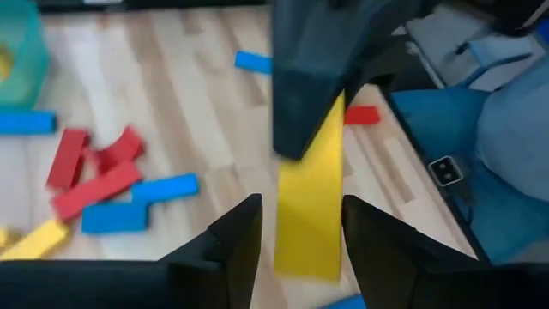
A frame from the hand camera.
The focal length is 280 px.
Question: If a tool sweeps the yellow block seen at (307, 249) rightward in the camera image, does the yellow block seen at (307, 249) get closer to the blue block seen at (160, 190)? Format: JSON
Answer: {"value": "no"}

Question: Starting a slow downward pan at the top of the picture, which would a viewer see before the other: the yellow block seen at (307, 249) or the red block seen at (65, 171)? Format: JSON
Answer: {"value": "the red block"}

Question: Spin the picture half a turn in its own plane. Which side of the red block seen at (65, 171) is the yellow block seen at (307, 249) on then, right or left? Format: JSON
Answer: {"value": "left"}

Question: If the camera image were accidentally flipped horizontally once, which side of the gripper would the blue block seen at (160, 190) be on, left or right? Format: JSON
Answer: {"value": "right"}

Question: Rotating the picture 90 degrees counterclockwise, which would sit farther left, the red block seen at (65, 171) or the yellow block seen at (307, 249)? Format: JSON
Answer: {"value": "the red block"}

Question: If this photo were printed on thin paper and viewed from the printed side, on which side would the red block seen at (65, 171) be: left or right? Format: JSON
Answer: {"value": "left"}

